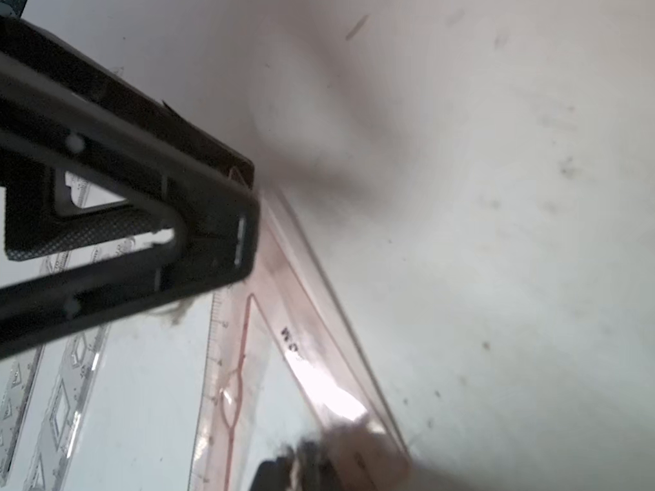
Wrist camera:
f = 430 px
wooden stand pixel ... can't see any wooden stand
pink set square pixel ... (292,345)
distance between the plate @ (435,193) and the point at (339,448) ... plate not found
